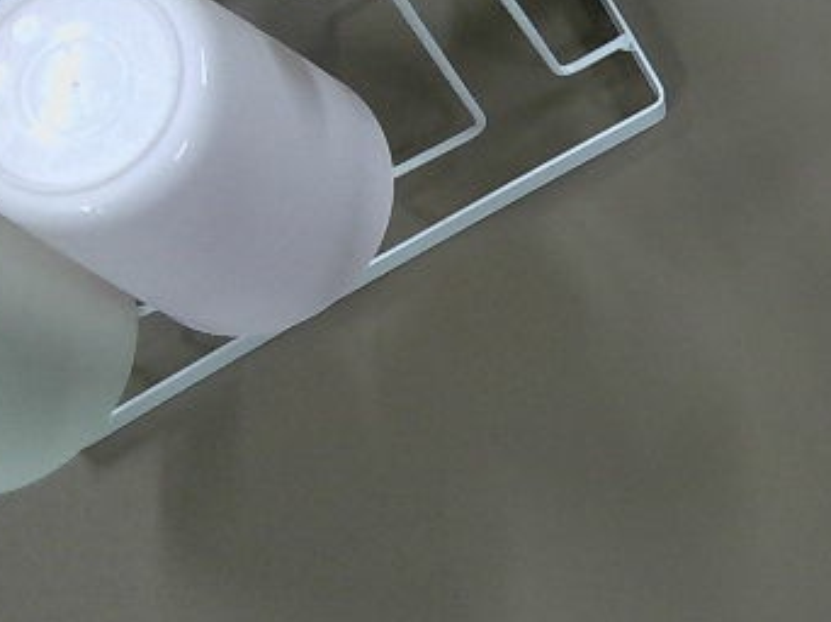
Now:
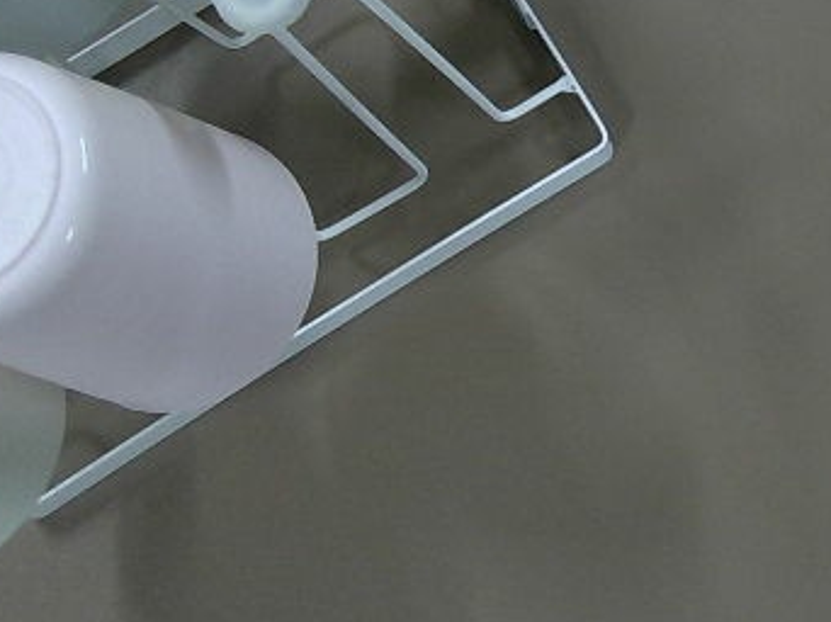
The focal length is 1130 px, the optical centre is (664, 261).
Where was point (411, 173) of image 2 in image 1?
[470, 121]
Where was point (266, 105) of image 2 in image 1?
[322, 51]
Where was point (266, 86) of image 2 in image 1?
[324, 31]
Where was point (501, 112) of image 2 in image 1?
[561, 66]
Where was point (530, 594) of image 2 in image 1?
[573, 539]
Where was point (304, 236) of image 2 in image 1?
[383, 169]
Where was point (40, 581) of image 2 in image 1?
[81, 511]
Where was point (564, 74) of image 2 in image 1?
[623, 32]
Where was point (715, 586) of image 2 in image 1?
[755, 538]
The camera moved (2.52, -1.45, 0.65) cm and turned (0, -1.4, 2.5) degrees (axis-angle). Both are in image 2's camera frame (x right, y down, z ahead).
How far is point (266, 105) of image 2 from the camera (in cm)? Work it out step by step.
Same point in image 1: (322, 51)
Lens distortion: small
Corrected for the turn = (322, 51) rotated by (0, 1.4, -2.5) degrees = (343, 67)
Shift in x = 343 − 266 = 77 px
Pixels from centre = 343 − 664 = -321 px
Depth = (focal length × move right − pixels from centre × move ahead) ÷ shift = (1130 × 2.52 − (-321) × 0.65) ÷ 77 = (2847.6 − (-208.65)) ÷ 77 = 3056.25 ÷ 77 = 39.7 cm
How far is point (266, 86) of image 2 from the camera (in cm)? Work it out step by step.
Same point in image 1: (324, 31)
Lens distortion: small
Corrected for the turn = (324, 31) rotated by (0, 1.4, -2.5) degrees = (344, 47)
Shift in x = 344 − 266 = 78 px
Pixels from centre = 344 − 664 = -320 px
Depth = (focal length × move right − pixels from centre × move ahead) ÷ shift = (1130 × 2.52 − (-320) × 0.65) ÷ 78 = (2847.6 − (-208)) ÷ 78 = 3055.6 ÷ 78 = 39.2 cm
